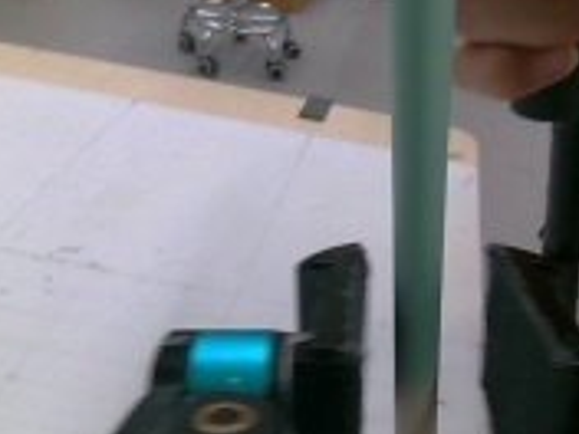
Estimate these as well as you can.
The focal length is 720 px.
- more distant: the surface at (133,241) or the surface at (412,11): the surface at (133,241)
- range to the surface at (268,156): 48 centimetres
- the surface at (541,54) vs the surface at (34,215) farther: the surface at (34,215)
- Euclidean the surface at (133,241)–the surface at (268,156): 13 centimetres
- estimated depth of the surface at (18,139): 46 centimetres
- camera-to-surface at (139,264) distance: 36 centimetres
